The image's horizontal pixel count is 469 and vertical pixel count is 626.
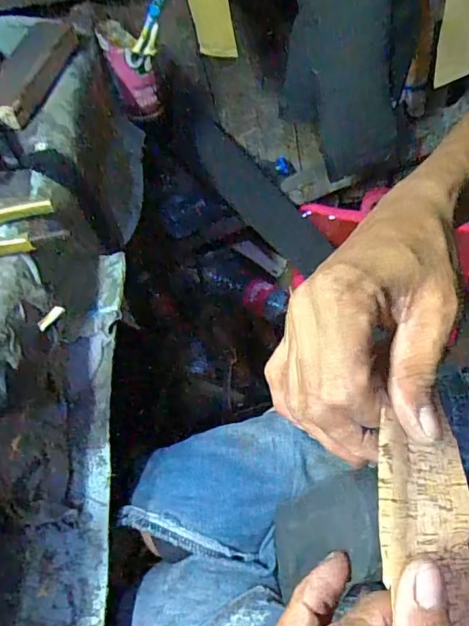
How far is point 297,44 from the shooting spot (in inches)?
25.98

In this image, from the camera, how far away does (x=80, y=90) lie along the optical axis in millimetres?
592

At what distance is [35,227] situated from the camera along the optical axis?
1.464ft

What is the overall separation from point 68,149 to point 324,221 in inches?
23.21

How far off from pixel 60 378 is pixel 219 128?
0.62m

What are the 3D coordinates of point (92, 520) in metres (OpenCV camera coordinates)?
(-0.106, 0.168, 0.397)

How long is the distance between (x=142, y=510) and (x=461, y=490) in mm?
273

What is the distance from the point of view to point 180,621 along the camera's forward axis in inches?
14.11

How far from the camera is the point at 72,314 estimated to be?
1.508 ft

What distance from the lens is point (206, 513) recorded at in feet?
1.27

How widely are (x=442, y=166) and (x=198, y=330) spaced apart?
2.672 ft

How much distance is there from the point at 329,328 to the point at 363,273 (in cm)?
2.9

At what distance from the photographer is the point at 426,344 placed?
0.21m

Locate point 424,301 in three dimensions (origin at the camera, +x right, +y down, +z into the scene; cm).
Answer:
(8.9, -0.4, 20.7)

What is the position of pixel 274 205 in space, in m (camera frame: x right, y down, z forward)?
(0.094, -0.202, 0.954)

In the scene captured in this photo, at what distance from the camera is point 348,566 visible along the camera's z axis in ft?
0.71

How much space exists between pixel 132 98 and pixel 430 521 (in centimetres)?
66.6

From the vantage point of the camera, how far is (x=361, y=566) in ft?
0.69
